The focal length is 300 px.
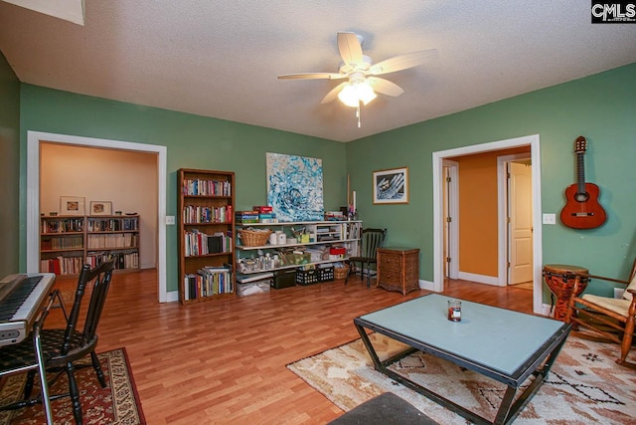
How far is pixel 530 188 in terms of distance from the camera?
200 inches

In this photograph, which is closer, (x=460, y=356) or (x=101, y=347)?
(x=460, y=356)

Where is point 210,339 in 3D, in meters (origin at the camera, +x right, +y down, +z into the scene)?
(-0.98, 1.16, 2.71)

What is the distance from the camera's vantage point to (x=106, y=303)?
153 inches

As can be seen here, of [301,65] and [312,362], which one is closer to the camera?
[312,362]

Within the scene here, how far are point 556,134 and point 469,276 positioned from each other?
8.98 ft

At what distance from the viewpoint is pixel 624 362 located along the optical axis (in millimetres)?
2223

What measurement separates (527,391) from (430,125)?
3.55 meters

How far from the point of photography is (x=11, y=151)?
279 centimetres

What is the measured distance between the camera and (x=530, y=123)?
3430 millimetres

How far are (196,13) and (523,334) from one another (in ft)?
9.84

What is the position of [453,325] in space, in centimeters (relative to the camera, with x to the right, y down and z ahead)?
(91, 76, 201)

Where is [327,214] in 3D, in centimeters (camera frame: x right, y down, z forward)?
(17, 4, 532)

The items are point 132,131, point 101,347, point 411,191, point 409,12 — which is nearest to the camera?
point 409,12

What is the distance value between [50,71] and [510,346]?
4.37 m

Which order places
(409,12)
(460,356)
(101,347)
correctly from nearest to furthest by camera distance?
(460,356) → (409,12) → (101,347)

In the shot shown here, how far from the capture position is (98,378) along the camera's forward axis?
1964mm

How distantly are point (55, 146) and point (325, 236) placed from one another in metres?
5.22

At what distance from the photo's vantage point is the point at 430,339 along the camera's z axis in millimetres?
1794

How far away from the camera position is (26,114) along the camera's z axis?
3.13 meters

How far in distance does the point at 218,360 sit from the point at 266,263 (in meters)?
2.17

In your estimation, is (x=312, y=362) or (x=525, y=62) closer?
(x=312, y=362)

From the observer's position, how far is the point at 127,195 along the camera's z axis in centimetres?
621
